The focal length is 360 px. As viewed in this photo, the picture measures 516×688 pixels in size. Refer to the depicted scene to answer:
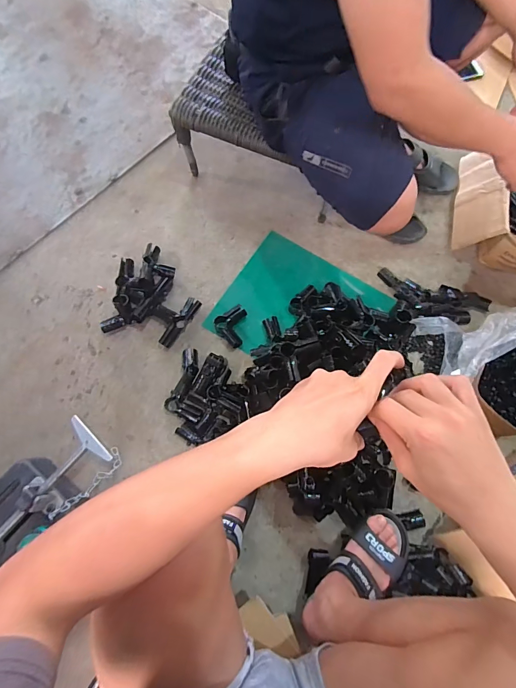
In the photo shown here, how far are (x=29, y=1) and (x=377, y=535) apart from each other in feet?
5.855

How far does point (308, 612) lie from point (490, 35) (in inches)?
48.05

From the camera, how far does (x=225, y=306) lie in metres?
0.871

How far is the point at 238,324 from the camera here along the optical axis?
85.2 cm

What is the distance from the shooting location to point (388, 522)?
0.684 metres

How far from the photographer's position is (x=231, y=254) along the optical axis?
93.1cm

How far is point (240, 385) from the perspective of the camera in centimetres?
78.3

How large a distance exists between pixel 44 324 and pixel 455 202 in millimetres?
1080

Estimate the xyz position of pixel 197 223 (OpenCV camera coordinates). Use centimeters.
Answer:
(-15.7, -31.5, 95.7)

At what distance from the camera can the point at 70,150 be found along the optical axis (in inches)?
40.37

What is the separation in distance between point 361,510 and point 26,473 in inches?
25.57

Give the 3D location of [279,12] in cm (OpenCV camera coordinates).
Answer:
(3.6, -54.3, 59.5)

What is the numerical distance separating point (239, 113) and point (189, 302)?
435mm

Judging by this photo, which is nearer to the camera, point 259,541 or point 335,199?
point 335,199

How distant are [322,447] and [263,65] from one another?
71.7cm

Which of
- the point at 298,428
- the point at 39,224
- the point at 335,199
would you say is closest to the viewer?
the point at 298,428

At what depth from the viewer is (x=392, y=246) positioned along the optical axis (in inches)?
36.63

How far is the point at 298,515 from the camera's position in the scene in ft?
2.413

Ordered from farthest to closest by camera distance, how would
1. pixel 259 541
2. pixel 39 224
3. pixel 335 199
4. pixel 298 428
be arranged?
pixel 39 224
pixel 259 541
pixel 335 199
pixel 298 428

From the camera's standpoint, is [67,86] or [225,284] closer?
[225,284]

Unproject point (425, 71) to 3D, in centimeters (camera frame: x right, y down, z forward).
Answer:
(23.4, -37.9, 49.7)

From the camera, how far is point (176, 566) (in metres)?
0.326
